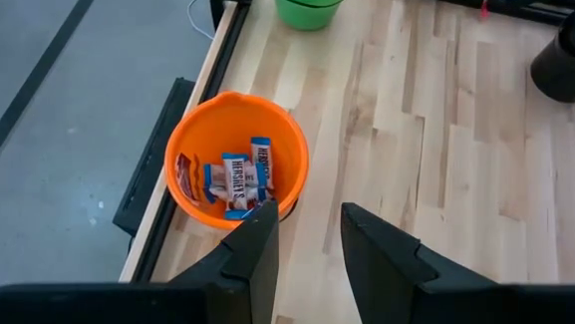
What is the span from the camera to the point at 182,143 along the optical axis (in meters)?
0.403

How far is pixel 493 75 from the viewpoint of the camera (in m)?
0.611

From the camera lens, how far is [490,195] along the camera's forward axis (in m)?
0.528

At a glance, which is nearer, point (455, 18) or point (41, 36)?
point (455, 18)

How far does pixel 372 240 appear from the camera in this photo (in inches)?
3.07

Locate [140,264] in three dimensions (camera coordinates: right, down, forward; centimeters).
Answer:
(-20.7, 14.4, 44.8)

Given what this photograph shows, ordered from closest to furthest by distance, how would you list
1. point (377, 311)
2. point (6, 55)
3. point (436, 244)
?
point (377, 311) → point (436, 244) → point (6, 55)

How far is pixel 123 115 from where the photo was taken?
1453 mm

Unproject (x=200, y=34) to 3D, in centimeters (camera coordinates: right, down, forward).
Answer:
(-43.9, -64.6, 161.8)

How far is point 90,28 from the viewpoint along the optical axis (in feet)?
5.276

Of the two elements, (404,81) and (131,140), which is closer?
(404,81)

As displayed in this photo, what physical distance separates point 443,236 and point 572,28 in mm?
392

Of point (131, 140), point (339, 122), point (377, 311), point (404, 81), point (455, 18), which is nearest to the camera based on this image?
point (377, 311)

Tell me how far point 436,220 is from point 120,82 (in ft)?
4.963

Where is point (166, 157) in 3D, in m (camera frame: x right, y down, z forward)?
(-0.142, -0.006, 0.376)

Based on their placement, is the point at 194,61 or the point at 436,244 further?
the point at 194,61

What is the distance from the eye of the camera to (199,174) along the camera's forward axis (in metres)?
0.469

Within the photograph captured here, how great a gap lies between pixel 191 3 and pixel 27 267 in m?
1.421

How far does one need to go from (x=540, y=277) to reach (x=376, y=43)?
0.473m

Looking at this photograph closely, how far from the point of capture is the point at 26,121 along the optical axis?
1422 mm

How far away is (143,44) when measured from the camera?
158.7 centimetres

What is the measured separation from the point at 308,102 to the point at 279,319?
0.348m

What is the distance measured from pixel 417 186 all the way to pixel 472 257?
131 millimetres
